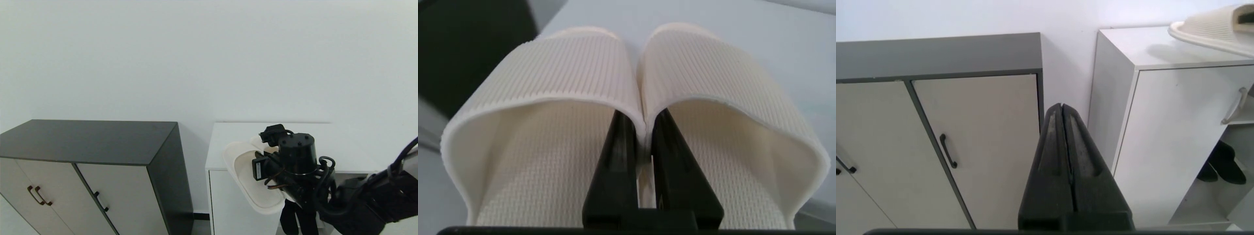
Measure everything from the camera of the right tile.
Which would the camera see as farther away: the point at column 1171, row 136 or the point at column 1193, row 24? Tell me briefly.
Answer: Farther: the point at column 1171, row 136
What distance separates the handle seen at column 1238, row 108 from the camera? Tell me briefly.
Answer: Looks like 423 mm.
What's the distance between the point at column 1197, row 156 and the handle seen at column 1238, row 108? Answer in a sentence.
Answer: I'd say 139 mm.
what is distance of the point at column 860, row 199 to the camera
Tell me briefly.
Answer: Roughly 585 mm from the viewpoint.
Tell me the distance from the viewpoint to the point at column 950, row 119. Tell me briefly.
Answer: Looks like 421 mm.
Find the depth of the point at column 983, row 180. Tell me briefly.
Answer: Approximately 532 mm.
